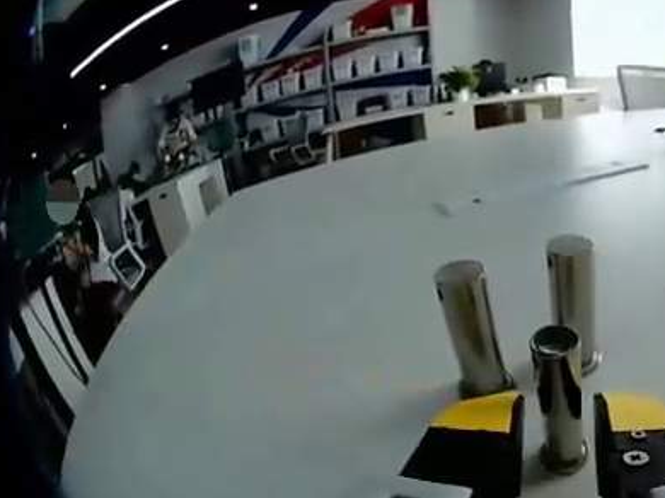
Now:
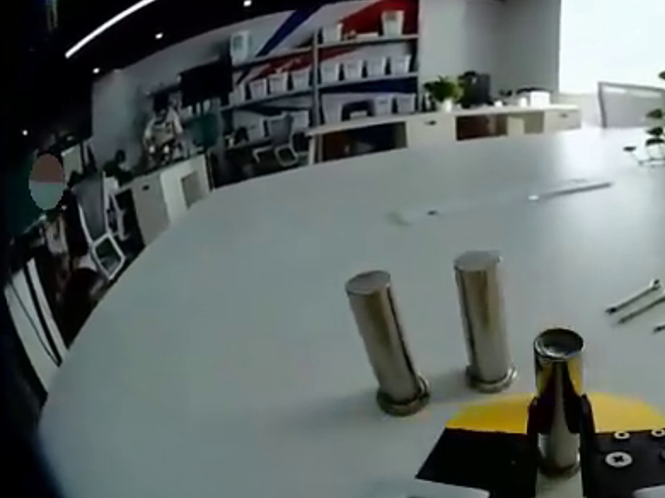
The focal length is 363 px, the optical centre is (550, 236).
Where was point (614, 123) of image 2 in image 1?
[635, 105]
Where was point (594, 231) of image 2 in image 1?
[641, 213]
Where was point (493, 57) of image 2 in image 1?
[506, 45]
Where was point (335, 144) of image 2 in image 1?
[351, 140]
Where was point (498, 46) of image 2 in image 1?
[510, 34]
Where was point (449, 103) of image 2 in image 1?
[465, 92]
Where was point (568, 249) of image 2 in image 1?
[621, 232]
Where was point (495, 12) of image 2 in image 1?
[505, 0]
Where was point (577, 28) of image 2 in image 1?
[588, 12]
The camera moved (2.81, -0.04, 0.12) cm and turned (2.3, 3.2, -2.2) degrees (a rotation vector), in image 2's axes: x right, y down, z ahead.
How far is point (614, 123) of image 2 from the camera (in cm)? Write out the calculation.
In image 1: (635, 105)
Lens distortion: too large to triangulate
Depth by eye ≈ 160.6 cm
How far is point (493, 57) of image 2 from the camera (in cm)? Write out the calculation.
In image 1: (506, 45)
Lens distortion: too large to triangulate
Depth by eye ≈ 520.0 cm
